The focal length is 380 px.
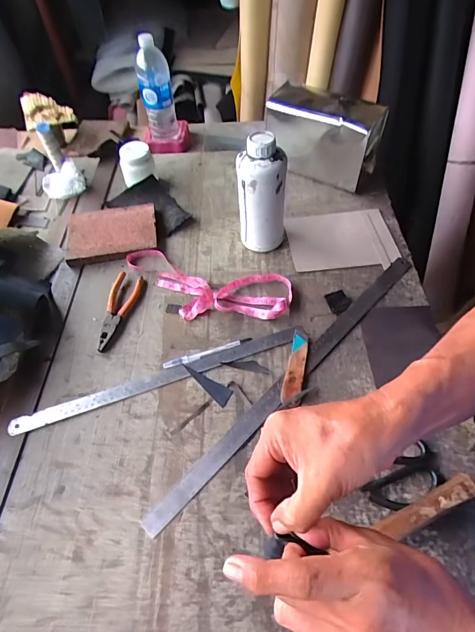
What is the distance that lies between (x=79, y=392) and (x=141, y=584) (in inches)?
11.44

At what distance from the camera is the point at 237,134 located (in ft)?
3.487

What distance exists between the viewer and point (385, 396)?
0.897 ft

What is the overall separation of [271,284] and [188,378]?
24.3cm

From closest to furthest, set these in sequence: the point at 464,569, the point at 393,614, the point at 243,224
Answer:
the point at 393,614, the point at 464,569, the point at 243,224

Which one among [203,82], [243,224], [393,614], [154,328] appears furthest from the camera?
[203,82]

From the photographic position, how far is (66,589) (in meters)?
0.452

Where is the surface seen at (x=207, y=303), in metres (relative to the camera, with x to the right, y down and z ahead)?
(-0.054, -0.023, 0.693)

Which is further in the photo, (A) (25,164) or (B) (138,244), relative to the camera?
(A) (25,164)

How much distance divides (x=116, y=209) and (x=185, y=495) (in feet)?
2.034

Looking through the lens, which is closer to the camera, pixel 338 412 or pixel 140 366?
pixel 338 412

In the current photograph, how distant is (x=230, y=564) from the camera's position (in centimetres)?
22.1

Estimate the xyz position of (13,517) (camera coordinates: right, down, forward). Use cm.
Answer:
(-29.5, 26.7, 50.5)

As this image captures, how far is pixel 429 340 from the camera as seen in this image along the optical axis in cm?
63.2

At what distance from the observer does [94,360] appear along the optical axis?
650mm

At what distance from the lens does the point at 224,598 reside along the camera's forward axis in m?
0.442

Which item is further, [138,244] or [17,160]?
[17,160]

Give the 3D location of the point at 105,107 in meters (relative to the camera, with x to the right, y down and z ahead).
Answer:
(-0.620, -0.979, 1.800)

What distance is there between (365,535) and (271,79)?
5.210 feet

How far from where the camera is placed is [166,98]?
0.969m

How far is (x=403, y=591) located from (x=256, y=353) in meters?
0.437

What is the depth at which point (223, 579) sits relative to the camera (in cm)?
45.0

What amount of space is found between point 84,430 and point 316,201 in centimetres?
66.7
